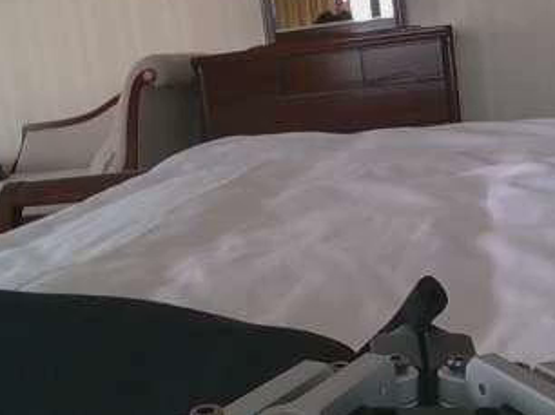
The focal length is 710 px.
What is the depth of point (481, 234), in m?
0.650
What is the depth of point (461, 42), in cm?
345.9
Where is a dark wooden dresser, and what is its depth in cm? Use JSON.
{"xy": [321, 82], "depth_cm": 311.6}
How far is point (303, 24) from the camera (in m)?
3.508
